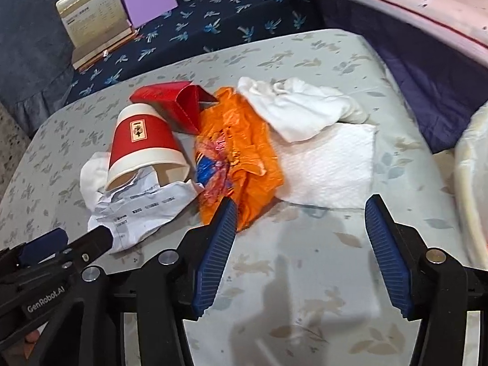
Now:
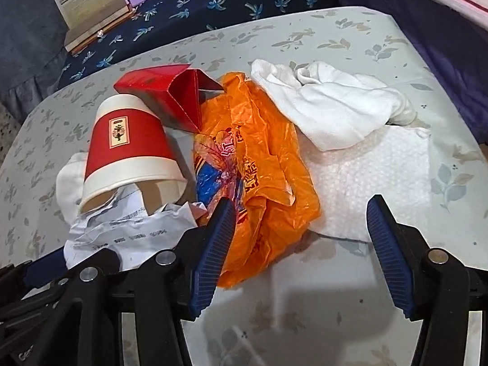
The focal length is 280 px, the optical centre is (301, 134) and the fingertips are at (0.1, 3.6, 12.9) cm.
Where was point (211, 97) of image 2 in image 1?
[208, 107]
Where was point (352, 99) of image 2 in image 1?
[312, 104]
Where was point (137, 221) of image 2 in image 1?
[153, 192]
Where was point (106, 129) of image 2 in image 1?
[128, 128]
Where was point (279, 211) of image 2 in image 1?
[255, 180]
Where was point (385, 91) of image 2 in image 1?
[338, 97]
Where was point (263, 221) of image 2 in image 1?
[243, 189]
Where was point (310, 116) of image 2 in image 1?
[279, 117]
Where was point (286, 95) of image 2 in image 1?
[262, 102]
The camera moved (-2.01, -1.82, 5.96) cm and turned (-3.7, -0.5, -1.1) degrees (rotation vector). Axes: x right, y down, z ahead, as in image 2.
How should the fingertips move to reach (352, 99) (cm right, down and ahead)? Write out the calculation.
Same point in image 1: (312, 104)
Lens distortion: small
Corrected for the turn = (312, 104) rotated by (3.7, 0.5, 1.1) degrees = (315, 86)
Shift in x = 315 - 352 = -37 px
Pixels from centre = 315 - 301 = 14 px
Depth = (focal length * move right - pixels from centre * move ahead) / shift = (280 * (-2.01) - 14 * 5.96) / (-37) = (-562.8 - 83.44) / (-37) = -646.24 / (-37) = 17.5 cm
Right of the camera = (x - centre x) * depth / focal length = (352 - 301) * 17.5 / 280 = 3.2 cm
Down from the camera = (y - centre y) * depth / focal length = (99 - 134) * 17.5 / 280 = -2.2 cm
Offset = (right, down, depth) - fingertips = (3.2, -2.2, 17.5) - (0.1, 3.6, 12.9) = (3.1, -5.8, 4.6) cm
Would closing now pinch that exact spot? no
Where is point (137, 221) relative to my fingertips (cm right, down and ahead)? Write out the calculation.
Same point in image 1: (153, 192)
Lens distortion: too large to triangulate
Depth ≈ 12.7 cm
Right of the camera ≈ -8.8 cm
Down from the camera ≈ 4.7 cm
Offset = (right, down, depth) - fingertips = (-8.8, 4.7, 12.7) - (0.1, 3.6, 12.9) = (-8.9, 1.1, -0.2) cm
Would closing now pinch that exact spot? no
